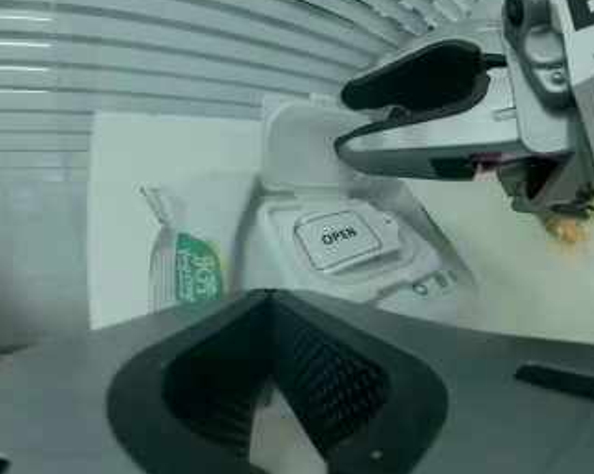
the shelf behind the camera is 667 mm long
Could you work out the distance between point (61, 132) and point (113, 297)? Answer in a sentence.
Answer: The distance separating point (61, 132) and point (113, 297) is roughly 19.0 cm.
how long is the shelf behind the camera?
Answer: the shelf behind the camera is 667 mm long.
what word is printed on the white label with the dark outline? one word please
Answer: open
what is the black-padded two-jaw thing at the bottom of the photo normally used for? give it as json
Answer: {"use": "gripping and picking up objects"}
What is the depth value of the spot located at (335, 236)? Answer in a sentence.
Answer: Along the camera's viewing axis, the spot located at (335, 236) is 15.6 cm out.
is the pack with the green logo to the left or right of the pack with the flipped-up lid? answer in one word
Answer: left
